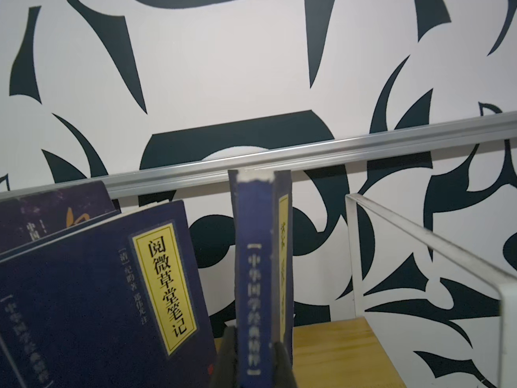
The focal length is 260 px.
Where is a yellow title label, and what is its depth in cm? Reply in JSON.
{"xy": [156, 246], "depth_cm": 19.8}
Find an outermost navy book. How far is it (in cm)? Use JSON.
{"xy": [28, 219], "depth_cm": 17.0}
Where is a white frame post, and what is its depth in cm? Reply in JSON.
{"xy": [516, 295], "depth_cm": 10.3}
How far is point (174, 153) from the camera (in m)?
0.384
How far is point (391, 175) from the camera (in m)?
0.389
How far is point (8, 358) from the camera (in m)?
0.124
